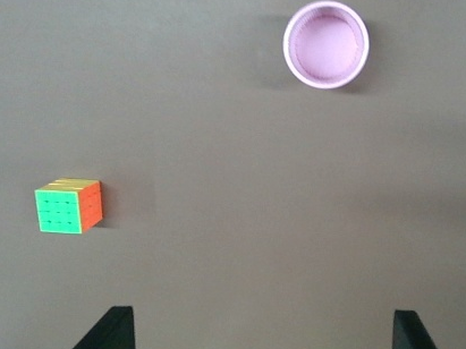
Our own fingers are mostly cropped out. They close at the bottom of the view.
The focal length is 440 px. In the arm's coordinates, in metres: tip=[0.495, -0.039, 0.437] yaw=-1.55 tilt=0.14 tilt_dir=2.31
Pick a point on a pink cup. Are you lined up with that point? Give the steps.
Pink cup: at (290, 45)
Going straight down, the gripper lands at: (317, 159)
Error right in the image ~ -0.024 m
Error up in the image ~ 0.142 m
Image right, in the arm's axes = (cos(yaw), sin(yaw)) = (cos(-1.55), sin(-1.55)) = (0.021, -1.000)
Image up, in the arm's axes = (-sin(yaw), cos(yaw)) = (1.000, 0.021)
Move = error right * image right + error up * image up = -0.024 * (0.021, -1.000) + 0.142 * (1.000, 0.021) = (0.141, 0.027) m
New position = tip + move = (0.495, -0.039) + (0.141, 0.027) = (0.636, -0.012) m
Length of the move = sqrt(0.141**2 + 0.027**2) = 0.144 m
Lined up (within 0.02 m)? 0.144 >= 0.02, so no
